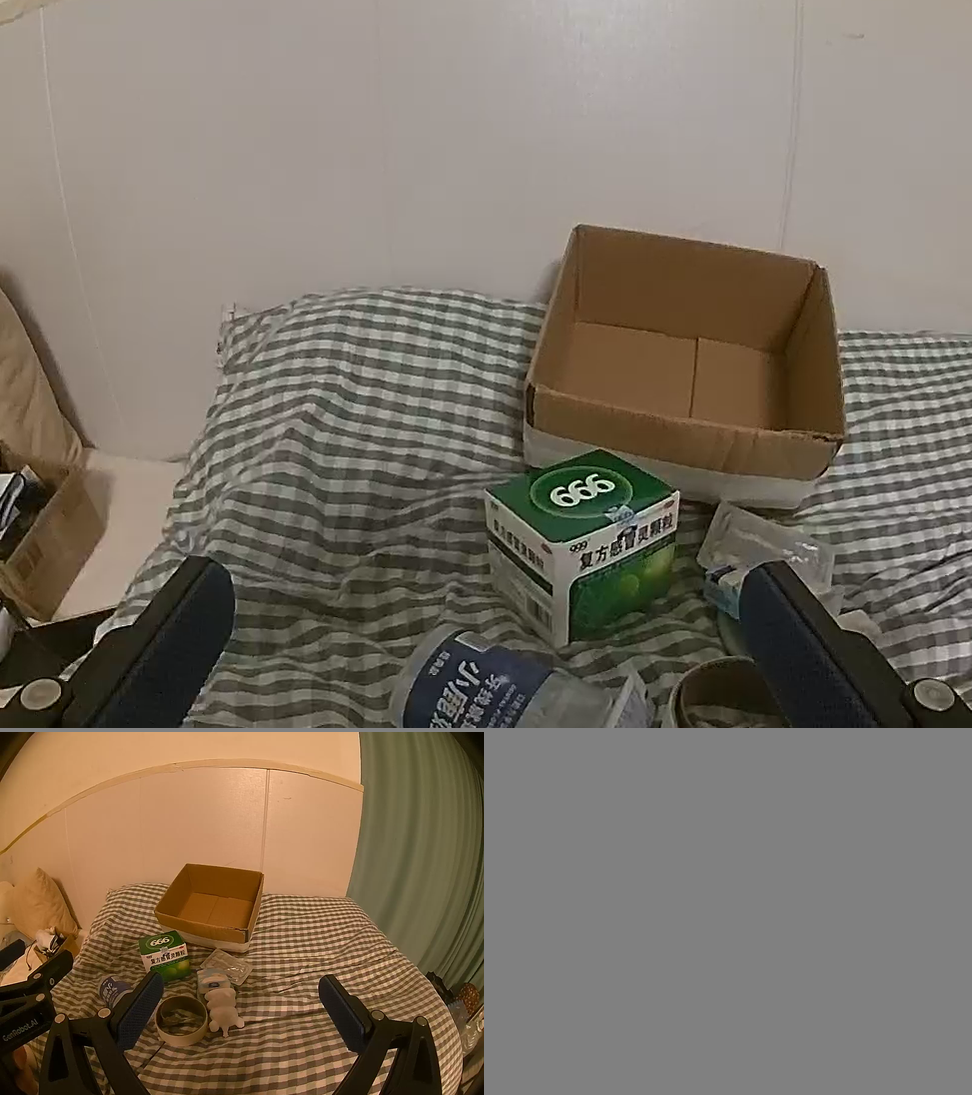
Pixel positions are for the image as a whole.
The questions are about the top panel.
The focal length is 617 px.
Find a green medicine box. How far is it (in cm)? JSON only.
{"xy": [582, 540], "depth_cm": 30.7}
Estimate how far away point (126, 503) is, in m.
0.649
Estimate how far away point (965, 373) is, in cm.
48.5
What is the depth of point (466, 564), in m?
0.410
